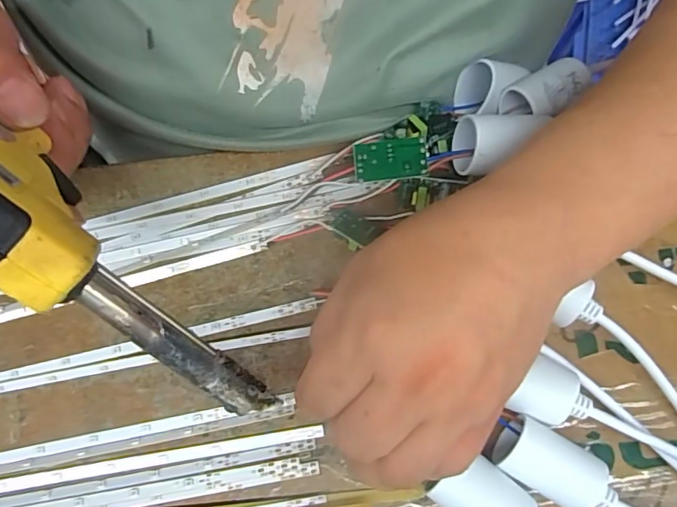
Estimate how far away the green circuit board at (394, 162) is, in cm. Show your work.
Endpoints: (353, 161), (427, 156)
Actual size ≈ 3.7 cm
Size in pixels = sqrt((427 - 353)^2 + (161 - 156)^2) = 74 px
Focal length ≈ 510 px
Depth = focal length * actual size / size in pixels = 510 * 3.7 / 74 = 25.5 cm
